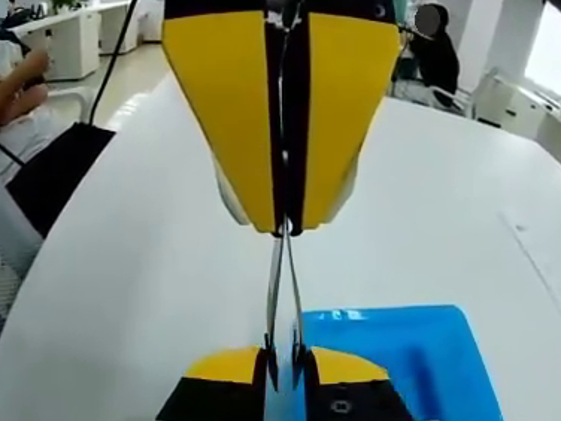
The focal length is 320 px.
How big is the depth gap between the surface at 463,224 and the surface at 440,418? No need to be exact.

19 centimetres.

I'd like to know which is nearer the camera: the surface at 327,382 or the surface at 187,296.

The surface at 327,382.

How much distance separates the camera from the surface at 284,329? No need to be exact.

22 centimetres.

